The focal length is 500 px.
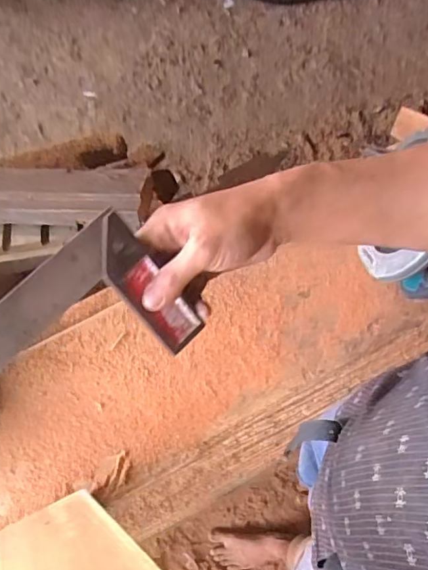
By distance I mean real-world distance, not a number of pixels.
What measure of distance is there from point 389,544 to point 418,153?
0.302m

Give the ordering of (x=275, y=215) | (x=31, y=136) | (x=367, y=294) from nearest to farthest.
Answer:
(x=275, y=215)
(x=367, y=294)
(x=31, y=136)

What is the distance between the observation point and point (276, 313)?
34.16 inches

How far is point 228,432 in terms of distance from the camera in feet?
2.564

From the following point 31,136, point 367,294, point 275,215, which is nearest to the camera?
point 275,215

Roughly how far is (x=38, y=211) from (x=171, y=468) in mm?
501

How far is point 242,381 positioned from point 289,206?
1.482ft

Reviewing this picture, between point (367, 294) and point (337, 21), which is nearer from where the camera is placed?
point (367, 294)

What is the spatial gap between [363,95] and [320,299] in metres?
1.358

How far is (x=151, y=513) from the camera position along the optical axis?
730mm

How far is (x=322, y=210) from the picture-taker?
427 mm

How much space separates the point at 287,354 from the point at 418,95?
5.017ft

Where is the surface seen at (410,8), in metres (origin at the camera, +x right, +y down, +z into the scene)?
(0.697, -0.907, 2.069)

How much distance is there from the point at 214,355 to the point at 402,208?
47.4cm

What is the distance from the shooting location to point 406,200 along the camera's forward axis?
1.405 ft

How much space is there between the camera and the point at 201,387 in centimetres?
81.9

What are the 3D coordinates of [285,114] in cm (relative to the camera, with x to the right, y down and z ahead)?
(25.8, -55.1, 199.2)

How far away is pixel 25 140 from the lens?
80.39 inches

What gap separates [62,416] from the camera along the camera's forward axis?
0.814 meters

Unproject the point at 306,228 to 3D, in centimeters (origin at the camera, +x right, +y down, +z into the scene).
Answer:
(7.5, -3.7, 43.2)

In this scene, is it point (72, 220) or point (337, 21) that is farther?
point (337, 21)

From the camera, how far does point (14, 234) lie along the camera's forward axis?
0.946 meters

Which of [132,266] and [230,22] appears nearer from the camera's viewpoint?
[132,266]
